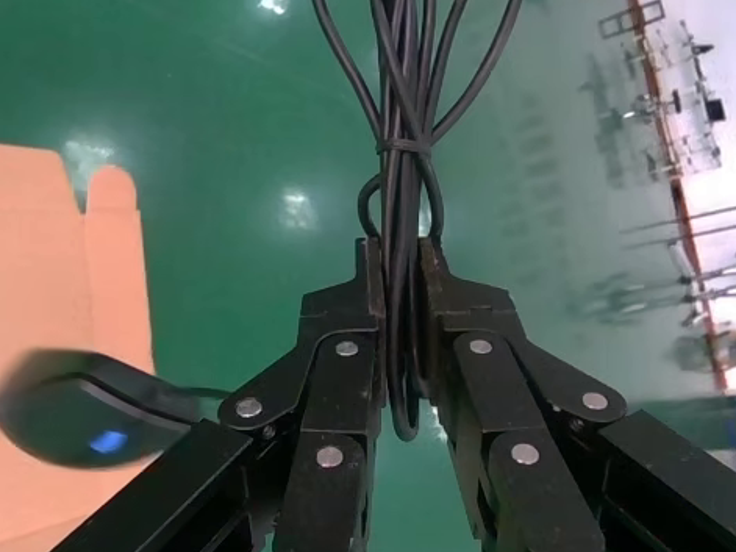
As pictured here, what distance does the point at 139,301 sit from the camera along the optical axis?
560 millimetres

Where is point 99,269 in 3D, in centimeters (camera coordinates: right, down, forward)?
(-21.1, -0.5, 53.2)

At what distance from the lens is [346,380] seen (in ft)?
0.351

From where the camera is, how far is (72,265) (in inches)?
20.22

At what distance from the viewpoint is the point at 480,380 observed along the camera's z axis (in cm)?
10.6

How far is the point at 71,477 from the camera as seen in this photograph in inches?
19.12

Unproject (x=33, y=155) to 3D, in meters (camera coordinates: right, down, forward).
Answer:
(-0.248, -0.089, 0.497)

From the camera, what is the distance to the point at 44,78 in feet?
1.982

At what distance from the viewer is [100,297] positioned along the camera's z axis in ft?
1.734

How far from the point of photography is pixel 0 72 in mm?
568

